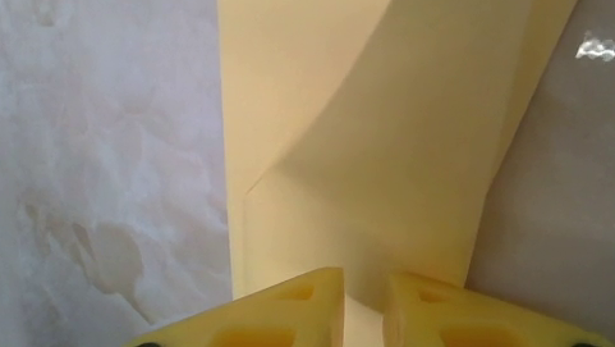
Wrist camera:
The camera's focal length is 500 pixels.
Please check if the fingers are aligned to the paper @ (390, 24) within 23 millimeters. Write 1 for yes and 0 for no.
0

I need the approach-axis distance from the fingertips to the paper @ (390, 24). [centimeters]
1.2

